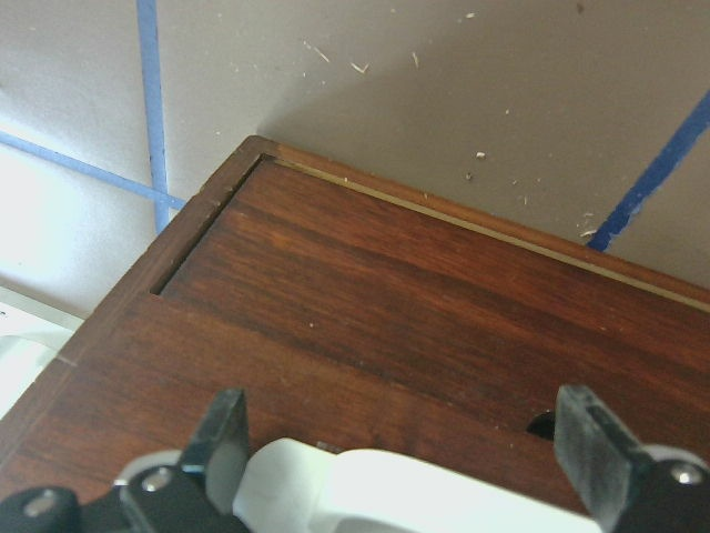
distance camera the point at (686,194)
Use cm.

22.2 centimeters

Am I right that the point at (591,438) is closer to the camera than the point at (170,54), or not? (Y/N)

Y

depth check: the point at (394,166) vs the point at (458,419), which is farther

The point at (394,166)

Tell me the distance between the camera and the point at (637,472). Use cm.

9.9 centimeters

Depth reading at the point at (547,473)? Use cm.

16.5 centimeters

how far is the point at (591,438) from the point at (458,419) in real life
Use cm.

6.0 centimeters

